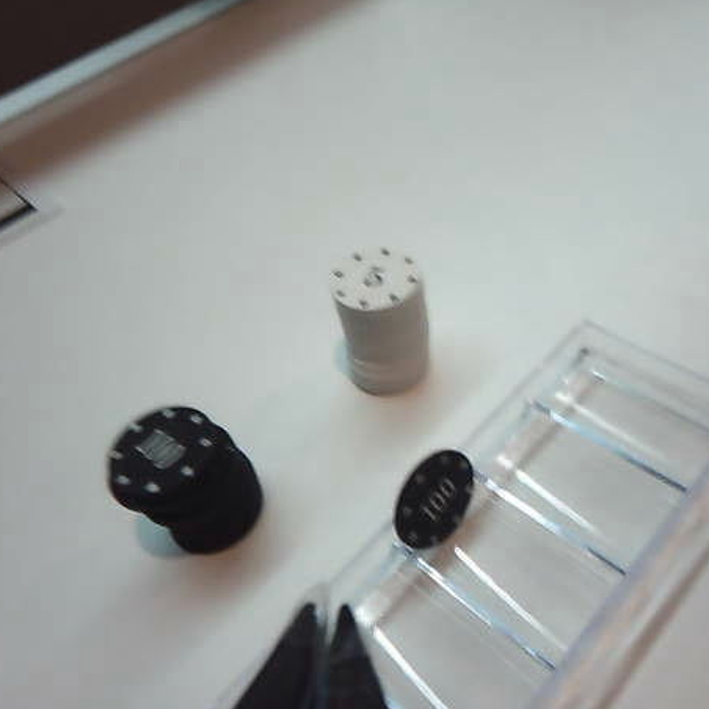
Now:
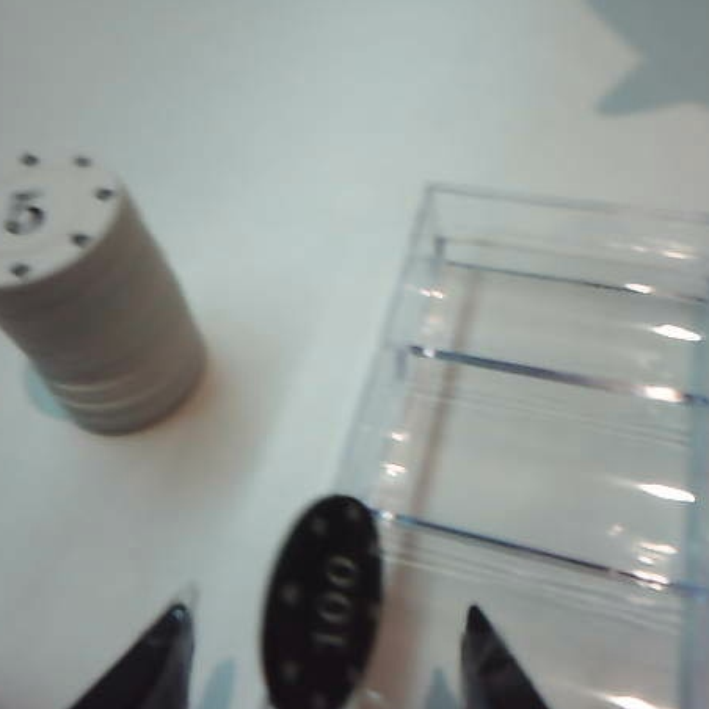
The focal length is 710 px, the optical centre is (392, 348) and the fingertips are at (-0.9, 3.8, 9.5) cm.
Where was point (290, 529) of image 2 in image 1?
[431, 456]
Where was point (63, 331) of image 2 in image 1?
[368, 335]
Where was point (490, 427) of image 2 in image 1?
[562, 462]
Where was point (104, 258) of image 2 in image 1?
[401, 309]
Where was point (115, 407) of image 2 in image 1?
[376, 378]
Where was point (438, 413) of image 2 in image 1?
[537, 444]
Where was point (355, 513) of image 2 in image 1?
[465, 465]
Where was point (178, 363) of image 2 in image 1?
[414, 367]
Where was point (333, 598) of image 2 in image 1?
[438, 497]
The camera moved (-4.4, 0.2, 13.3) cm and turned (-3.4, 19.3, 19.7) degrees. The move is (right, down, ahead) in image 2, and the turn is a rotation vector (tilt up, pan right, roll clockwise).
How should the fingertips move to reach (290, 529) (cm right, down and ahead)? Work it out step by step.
Same point in image 1: (431, 456)
Lens distortion: small
Without the rotation = (431, 456) rotated by (3.4, -19.3, -19.7) degrees = (220, 438)
Parallax in y = 438 - 529 = -91 px
Pixels from centre = 438 - 348 = 90 px
Depth = (focal length * move down - pixels from centre * move ahead) / parallax = (710 * 0.2 - 90 * 13.3) / (-91) = (142 - 1197) / (-91) = -1055 / (-91) = 11.6 cm
Right of the camera = (x - centre x) * depth / focal length = (290 - 392) * 11.6 / 710 = -1.7 cm
Down from the camera = (y - centre y) * depth / focal length = (529 - 348) * 11.6 / 710 = 3.0 cm
From the fingertips = (right, down, depth) - fingertips = (-1.7, 3.0, 11.6) - (-0.9, 3.8, 9.5) = (-0.8, -0.8, 2.1) cm
Would closing now pinch that exact spot? no
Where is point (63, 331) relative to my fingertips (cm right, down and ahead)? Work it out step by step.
Same point in image 1: (368, 335)
Lens distortion: too large to triangulate
Estimated depth ≈ 14.4 cm
Right of the camera = (x - centre x) * depth / focal length = (63 - 392) * 14.4 / 710 = -6.7 cm
Down from the camera = (y - centre y) * depth / focal length = (331 - 348) * 14.4 / 710 = -0.3 cm
From the fingertips = (right, down, depth) - fingertips = (-6.7, -0.3, 14.4) - (-0.9, 3.8, 9.5) = (-5.8, -4.1, 4.9) cm
Would closing now pinch that exact spot? no
